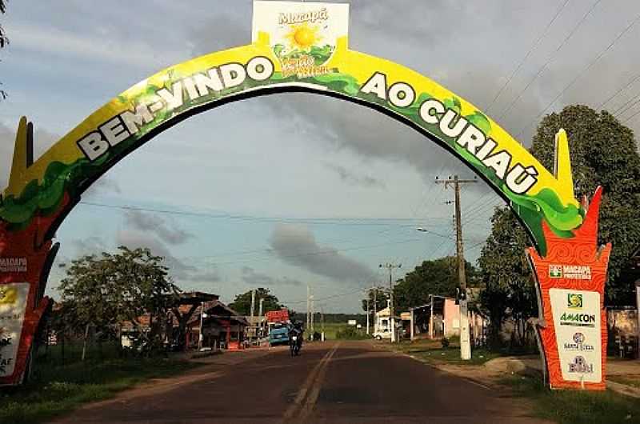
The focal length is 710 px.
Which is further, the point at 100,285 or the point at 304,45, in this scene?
the point at 100,285

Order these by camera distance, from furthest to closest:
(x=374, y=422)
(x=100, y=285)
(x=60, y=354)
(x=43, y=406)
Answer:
(x=60, y=354)
(x=100, y=285)
(x=43, y=406)
(x=374, y=422)

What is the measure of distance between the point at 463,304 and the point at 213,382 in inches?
710

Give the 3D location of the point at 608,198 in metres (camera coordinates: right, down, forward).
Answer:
(12.80, -0.59, 31.58)

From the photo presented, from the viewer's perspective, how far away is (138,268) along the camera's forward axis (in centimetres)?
3117

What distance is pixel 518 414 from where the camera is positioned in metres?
13.6

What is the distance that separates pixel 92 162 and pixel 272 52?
566cm

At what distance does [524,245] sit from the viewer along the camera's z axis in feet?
106

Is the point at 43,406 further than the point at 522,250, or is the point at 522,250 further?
the point at 522,250

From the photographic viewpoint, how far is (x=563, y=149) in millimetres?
18703

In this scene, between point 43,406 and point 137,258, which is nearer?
point 43,406

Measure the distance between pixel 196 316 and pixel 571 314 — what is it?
50117mm

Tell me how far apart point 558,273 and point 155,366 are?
19.0 metres

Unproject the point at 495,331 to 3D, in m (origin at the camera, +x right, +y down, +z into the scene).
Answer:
(10.37, 7.06, 42.00)

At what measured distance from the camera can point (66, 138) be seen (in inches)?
746

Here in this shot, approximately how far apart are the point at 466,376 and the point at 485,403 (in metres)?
9.52

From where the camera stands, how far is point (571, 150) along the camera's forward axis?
1262 inches

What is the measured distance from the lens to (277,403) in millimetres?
14945

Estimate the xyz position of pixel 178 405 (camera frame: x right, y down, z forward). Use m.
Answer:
(-2.99, 4.09, 15.05)

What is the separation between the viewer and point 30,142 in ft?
62.8

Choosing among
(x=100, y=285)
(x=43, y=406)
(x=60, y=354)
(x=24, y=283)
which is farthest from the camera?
(x=60, y=354)

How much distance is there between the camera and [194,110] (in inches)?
765

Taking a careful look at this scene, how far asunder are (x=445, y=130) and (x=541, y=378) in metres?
7.62
